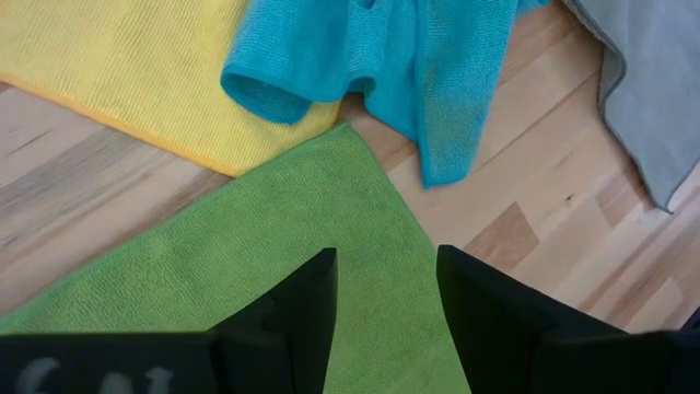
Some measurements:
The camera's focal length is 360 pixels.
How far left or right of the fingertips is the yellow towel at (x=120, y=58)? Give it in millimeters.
left: 155 millimeters

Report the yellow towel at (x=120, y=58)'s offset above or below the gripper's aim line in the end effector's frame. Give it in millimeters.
up: 64 millimeters

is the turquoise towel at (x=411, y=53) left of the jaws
no

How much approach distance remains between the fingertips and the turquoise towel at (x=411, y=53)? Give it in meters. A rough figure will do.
0.18 meters

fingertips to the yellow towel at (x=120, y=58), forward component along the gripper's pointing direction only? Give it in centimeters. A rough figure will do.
14 centimeters

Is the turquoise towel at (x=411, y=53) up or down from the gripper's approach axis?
up

